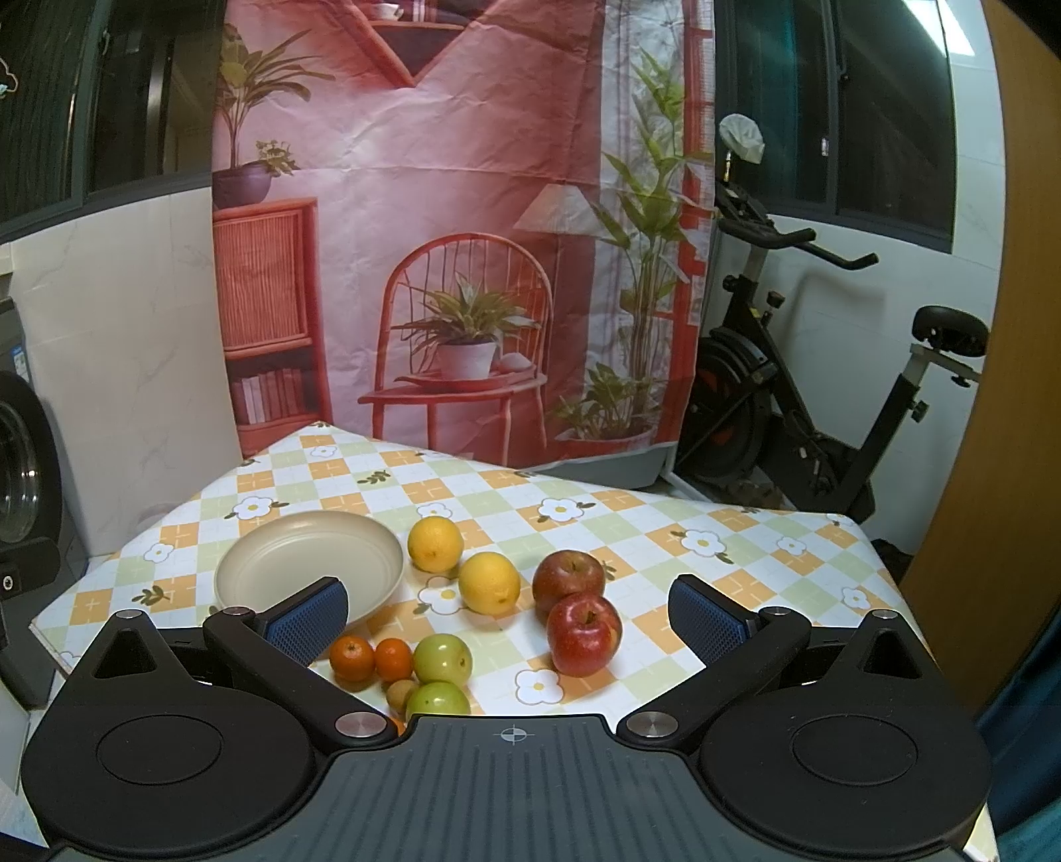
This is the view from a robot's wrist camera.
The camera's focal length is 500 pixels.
If a caption for this image read 'the reddish fruit at [351, 660] is on the right, the red apple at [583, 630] is on the left', would the caption contain an error?
[A] no [B] yes
Answer:
B
After a quarter turn counterclockwise, is the reddish fruit at [351, 660] below or above the red apple?
[A] above [B] below
Answer:
B
